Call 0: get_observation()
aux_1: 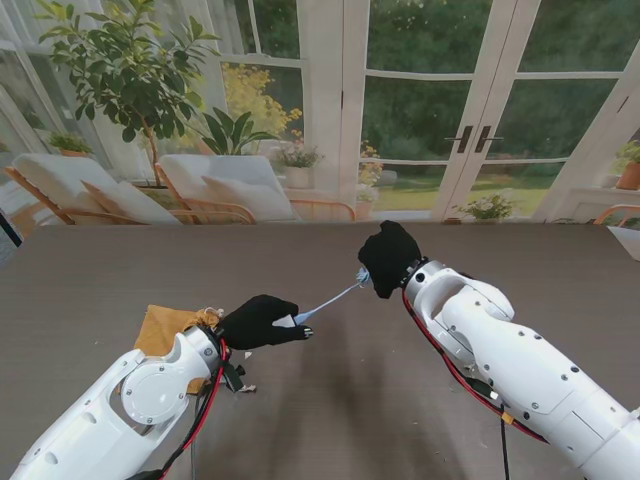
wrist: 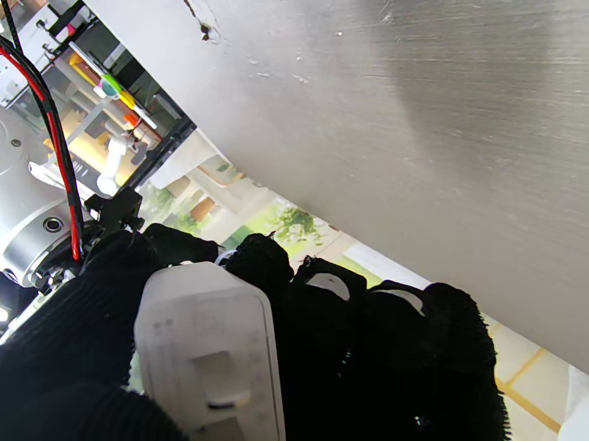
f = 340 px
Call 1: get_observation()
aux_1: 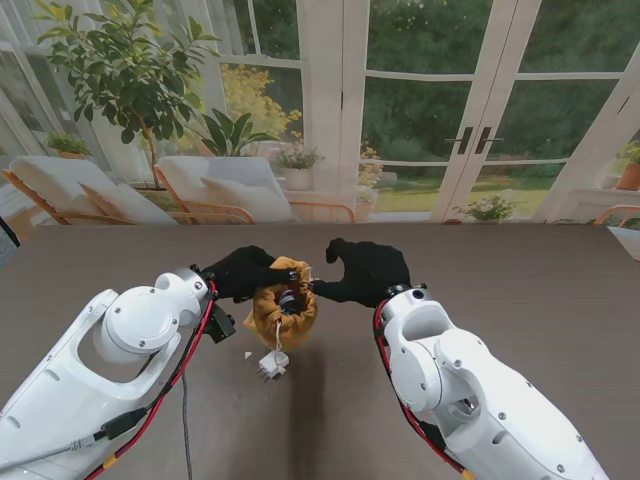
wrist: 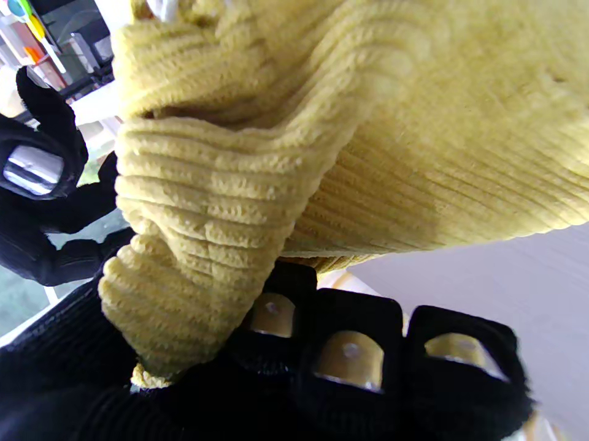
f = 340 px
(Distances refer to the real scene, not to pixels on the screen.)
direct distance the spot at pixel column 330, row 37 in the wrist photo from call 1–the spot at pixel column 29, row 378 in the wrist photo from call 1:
10.6 centimetres
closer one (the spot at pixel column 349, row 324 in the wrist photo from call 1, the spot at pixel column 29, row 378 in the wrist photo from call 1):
The spot at pixel column 29, row 378 in the wrist photo from call 1
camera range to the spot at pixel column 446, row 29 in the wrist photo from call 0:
18.4 centimetres
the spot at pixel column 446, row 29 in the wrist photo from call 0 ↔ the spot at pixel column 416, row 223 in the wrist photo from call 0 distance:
25.0 centimetres
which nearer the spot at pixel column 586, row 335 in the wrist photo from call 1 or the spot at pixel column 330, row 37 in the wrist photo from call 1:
The spot at pixel column 330, row 37 in the wrist photo from call 1
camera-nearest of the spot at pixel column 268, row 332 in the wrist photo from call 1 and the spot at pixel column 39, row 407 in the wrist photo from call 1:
The spot at pixel column 39, row 407 in the wrist photo from call 1
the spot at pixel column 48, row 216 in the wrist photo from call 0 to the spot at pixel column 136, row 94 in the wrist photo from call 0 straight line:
216.2 centimetres
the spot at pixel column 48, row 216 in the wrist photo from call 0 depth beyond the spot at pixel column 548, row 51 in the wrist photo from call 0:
6.0 centimetres
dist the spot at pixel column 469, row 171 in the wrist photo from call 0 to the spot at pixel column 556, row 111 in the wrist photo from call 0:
8.5 centimetres
